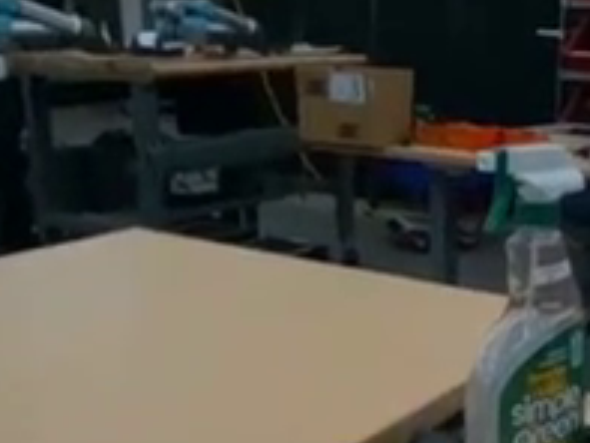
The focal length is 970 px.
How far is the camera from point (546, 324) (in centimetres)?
65.3

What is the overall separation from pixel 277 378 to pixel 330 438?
0.454ft

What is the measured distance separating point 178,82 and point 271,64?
1.236ft

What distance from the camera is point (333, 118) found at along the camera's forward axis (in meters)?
3.11

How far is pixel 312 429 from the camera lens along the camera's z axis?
2.564 ft

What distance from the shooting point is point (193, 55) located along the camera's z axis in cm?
384.8

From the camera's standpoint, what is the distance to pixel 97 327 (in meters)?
1.05

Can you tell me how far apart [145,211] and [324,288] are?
2.66 metres

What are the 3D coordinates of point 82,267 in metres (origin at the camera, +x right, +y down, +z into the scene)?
(-0.253, 0.061, 1.293)

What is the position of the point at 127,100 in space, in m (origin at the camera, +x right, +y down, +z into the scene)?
(-0.594, -0.443, 3.933)

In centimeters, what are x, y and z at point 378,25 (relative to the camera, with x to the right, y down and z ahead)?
(39.9, -89.5, 457.9)

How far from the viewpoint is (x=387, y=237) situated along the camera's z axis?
12.642 ft

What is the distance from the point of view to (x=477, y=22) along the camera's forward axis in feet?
13.90

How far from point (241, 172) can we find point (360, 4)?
122.1cm

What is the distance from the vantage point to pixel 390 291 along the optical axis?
3.719 feet

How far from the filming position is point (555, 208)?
0.65 metres

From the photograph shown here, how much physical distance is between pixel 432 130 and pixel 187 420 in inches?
95.75
